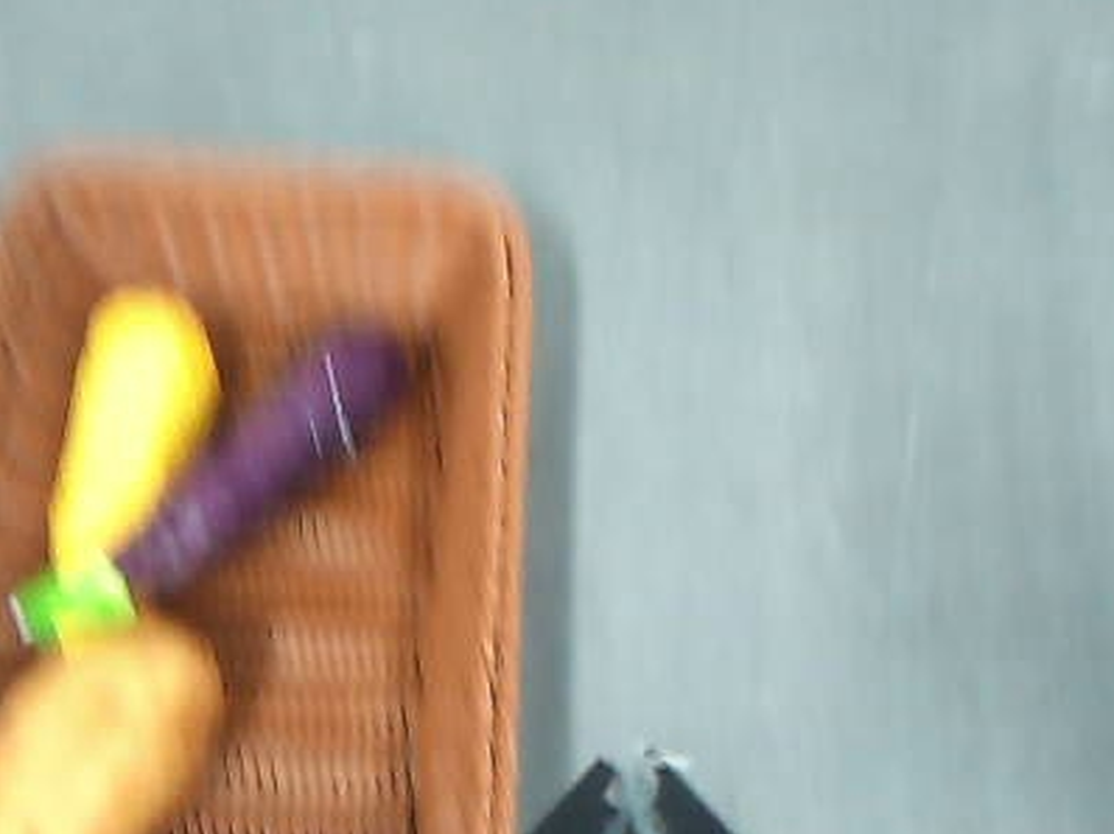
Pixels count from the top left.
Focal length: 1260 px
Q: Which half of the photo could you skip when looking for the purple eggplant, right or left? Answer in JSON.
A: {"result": "right"}
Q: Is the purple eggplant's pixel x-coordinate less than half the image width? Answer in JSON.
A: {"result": "yes"}
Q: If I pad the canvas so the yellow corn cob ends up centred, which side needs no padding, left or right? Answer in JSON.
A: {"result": "right"}
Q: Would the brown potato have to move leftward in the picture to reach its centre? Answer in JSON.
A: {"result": "no"}
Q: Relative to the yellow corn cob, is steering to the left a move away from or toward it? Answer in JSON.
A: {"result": "toward"}
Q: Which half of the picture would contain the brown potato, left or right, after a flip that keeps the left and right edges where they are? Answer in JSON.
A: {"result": "left"}
